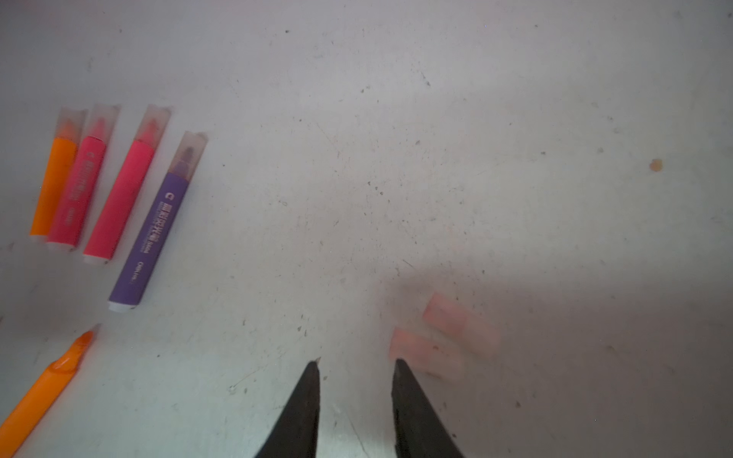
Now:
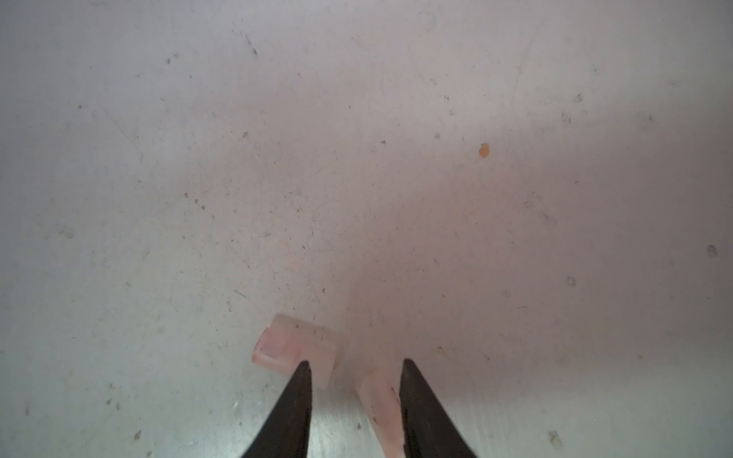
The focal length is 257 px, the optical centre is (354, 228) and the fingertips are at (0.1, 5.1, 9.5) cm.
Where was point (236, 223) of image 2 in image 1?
[407, 207]
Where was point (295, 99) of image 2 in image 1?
[460, 117]
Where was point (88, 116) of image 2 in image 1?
[305, 126]
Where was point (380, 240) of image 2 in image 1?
[541, 235]
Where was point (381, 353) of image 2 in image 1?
[543, 340]
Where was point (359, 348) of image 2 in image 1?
[518, 329]
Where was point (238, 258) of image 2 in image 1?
[407, 235]
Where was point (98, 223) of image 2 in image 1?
[304, 197]
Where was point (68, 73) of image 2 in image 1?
[295, 98]
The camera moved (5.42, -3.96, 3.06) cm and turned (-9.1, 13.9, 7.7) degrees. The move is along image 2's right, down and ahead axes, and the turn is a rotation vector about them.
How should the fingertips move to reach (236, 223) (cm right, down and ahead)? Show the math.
In image 1: (407, 207)
Lens distortion: small
Corrected for the turn = (407, 207) rotated by (9.1, -13.9, -7.7) degrees = (338, 163)
Disparity in x = 338 - 236 = 102 px
Pixels from centre = 338 - 354 = -16 px
Depth = (focal length × move right - pixels from centre × move ahead) / disparity = (257 × 5.42 - (-16) × 3.06) / 102 = (1392.94 - (-48.96)) / 102 = 1441.9 / 102 = 14.1 cm
Right of the camera = (x - centre x) × depth / focal length = (236 - 354) × 14.1 / 257 = -6.5 cm
Down from the camera = (y - centre y) × depth / focal length = (223 - 228) × 14.1 / 257 = -0.3 cm
Offset = (right, down, depth) - fingertips = (-6.5, -0.3, 14.1) - (0.1, 5.1, 9.5) = (-6.6, -5.4, 4.6) cm
Would closing now pinch that exact spot? no
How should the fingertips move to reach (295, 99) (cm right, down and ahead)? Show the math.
In image 1: (460, 117)
Lens distortion: small
Corrected for the turn = (460, 117) rotated by (9.1, -13.9, -7.7) degrees = (380, 64)
Disparity in x = 380 - 295 = 85 px
Pixels from centre = 380 - 354 = 26 px
Depth = (focal length × move right - pixels from centre × move ahead) / disparity = (257 × 5.42 - 26 × 3.06) / 85 = (1392.94 - 79.56) / 85 = 1313.38 / 85 = 15.5 cm
Right of the camera ≈ -3.5 cm
Down from the camera ≈ -7.3 cm
Offset = (right, down, depth) - fingertips = (-3.5, -7.3, 15.5) - (0.1, 5.1, 9.5) = (-3.6, -12.4, 6.0) cm
Would closing now pinch that exact spot? no
